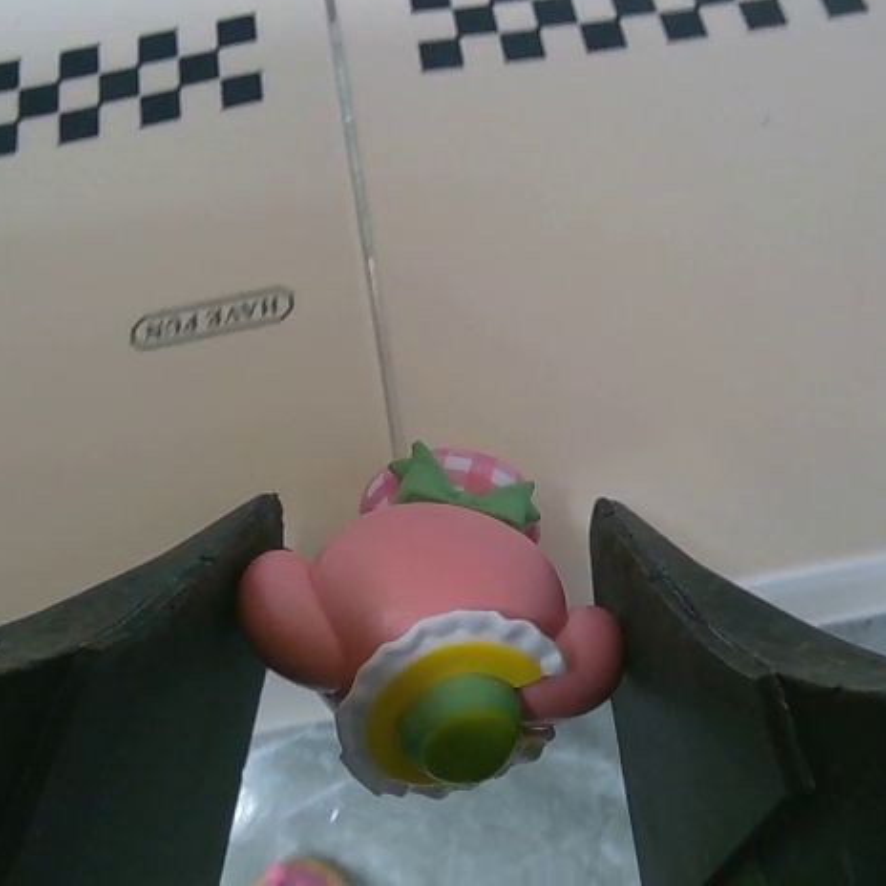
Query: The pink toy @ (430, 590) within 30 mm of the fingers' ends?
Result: no
